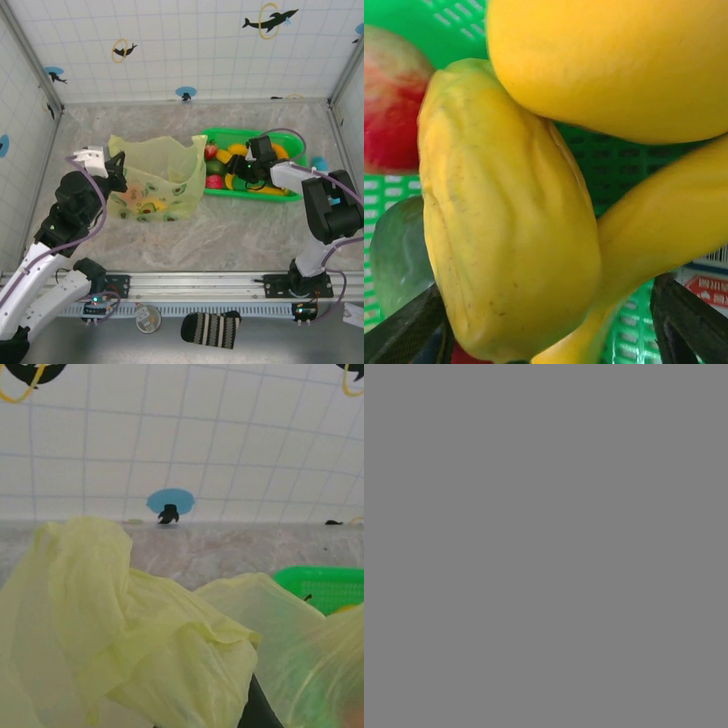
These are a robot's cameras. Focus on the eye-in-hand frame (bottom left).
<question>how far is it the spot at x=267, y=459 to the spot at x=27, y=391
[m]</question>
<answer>0.413 meters or so.</answer>
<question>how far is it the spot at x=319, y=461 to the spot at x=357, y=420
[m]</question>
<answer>0.101 meters or so.</answer>
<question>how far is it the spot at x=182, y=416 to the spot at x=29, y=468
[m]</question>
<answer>0.255 meters or so.</answer>
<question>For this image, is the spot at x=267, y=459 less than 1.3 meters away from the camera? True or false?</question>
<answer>true</answer>
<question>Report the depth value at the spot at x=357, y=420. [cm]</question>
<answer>It's roughly 67.9 centimeters from the lens.</answer>
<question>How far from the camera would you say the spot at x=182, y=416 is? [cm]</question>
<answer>It's roughly 60.0 centimeters from the lens.</answer>
